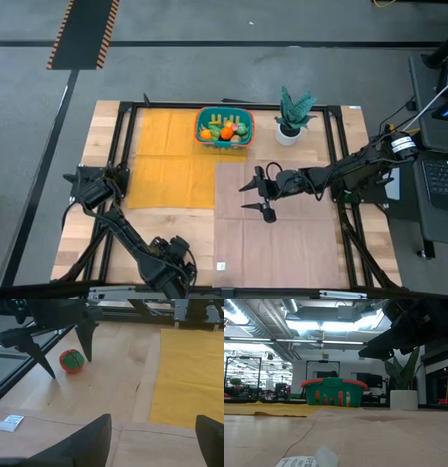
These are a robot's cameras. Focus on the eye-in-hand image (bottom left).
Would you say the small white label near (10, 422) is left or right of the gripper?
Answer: Left, no doubt.
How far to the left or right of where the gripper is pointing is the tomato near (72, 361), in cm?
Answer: About 12.8 cm to the left.
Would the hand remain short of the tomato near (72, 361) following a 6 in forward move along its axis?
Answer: Yes.
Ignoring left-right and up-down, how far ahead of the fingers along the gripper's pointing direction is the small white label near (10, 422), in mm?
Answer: About 137 mm.
